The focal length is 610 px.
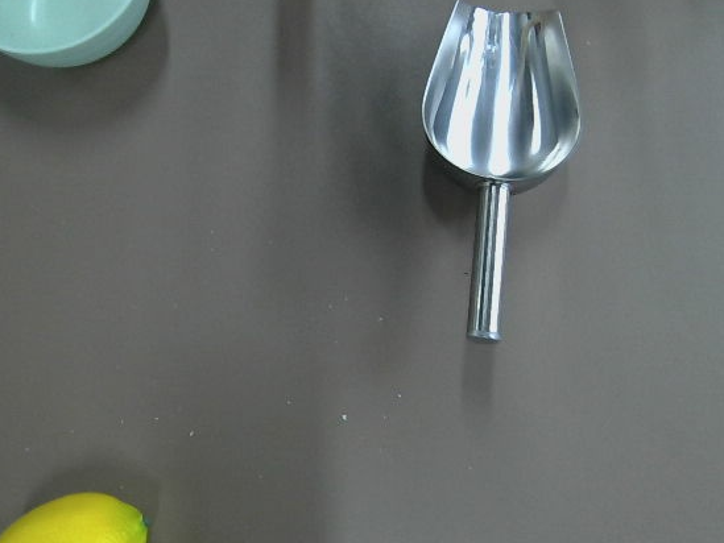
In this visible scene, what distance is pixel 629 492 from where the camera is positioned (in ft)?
1.223

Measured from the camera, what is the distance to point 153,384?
1.280 feet

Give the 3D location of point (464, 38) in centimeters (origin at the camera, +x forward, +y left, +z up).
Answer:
(40.5, -6.8, 15.4)

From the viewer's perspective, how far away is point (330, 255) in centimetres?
40.3

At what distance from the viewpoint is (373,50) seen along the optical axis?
16.85 inches

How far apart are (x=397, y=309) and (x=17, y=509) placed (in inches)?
10.69

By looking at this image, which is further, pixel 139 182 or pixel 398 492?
pixel 139 182

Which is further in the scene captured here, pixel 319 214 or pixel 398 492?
pixel 319 214

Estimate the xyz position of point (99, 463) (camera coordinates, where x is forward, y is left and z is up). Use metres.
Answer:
(0.382, 0.166, -0.122)

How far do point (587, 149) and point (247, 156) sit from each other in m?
0.229

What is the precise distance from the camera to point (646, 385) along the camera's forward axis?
384mm

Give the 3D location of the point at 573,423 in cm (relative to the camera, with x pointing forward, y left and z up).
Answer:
(38.1, -13.1, -9.5)

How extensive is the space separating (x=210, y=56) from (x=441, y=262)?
0.716 ft

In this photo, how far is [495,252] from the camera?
349mm

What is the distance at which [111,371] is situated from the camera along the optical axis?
0.392 m

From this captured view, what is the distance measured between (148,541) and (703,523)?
338 mm

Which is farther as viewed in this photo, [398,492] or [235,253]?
[235,253]

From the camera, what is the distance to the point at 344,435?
0.382m

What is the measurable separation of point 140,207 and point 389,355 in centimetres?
19.5

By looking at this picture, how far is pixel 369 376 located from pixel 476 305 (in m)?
0.090

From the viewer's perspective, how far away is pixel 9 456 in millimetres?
383
